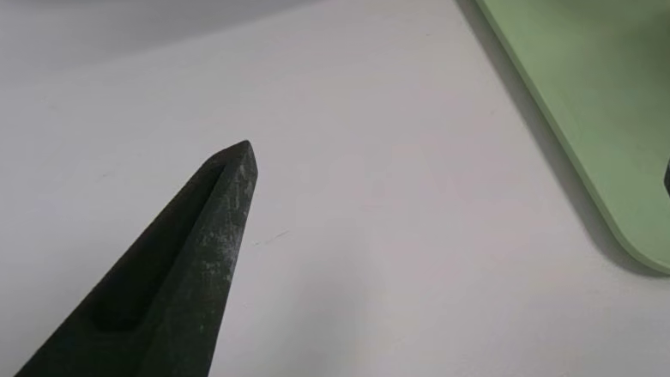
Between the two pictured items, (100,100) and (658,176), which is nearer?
(658,176)

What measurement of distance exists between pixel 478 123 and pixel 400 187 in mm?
56

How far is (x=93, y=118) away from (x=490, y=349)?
0.749 ft

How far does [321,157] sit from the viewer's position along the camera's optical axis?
0.932 ft

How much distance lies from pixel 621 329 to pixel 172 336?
0.721ft

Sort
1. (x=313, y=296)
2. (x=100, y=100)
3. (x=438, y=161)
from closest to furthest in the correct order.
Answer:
(x=313, y=296), (x=438, y=161), (x=100, y=100)

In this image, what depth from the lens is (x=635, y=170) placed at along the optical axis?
0.266 m

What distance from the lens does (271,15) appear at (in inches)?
12.79

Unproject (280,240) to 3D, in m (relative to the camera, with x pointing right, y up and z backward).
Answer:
(-0.024, -0.025, -0.267)

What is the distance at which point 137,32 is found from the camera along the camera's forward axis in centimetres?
32.5

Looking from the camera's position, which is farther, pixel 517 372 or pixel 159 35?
pixel 159 35

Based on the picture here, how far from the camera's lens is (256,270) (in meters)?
0.262

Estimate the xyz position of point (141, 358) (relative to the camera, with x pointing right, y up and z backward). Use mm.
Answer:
(-24, -22, -75)

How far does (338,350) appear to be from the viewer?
24.4 cm

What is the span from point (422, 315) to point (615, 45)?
19.4 centimetres

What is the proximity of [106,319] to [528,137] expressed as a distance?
242 mm

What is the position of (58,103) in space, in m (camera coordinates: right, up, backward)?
(-0.141, 0.044, -0.308)

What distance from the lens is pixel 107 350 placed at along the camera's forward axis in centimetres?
7.7

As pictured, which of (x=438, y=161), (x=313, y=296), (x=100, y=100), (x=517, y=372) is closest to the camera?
(x=517, y=372)

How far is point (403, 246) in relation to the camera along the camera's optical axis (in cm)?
26.1

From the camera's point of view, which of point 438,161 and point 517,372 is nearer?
point 517,372

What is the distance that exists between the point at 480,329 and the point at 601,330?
5.6 cm

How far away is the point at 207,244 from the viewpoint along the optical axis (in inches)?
3.90
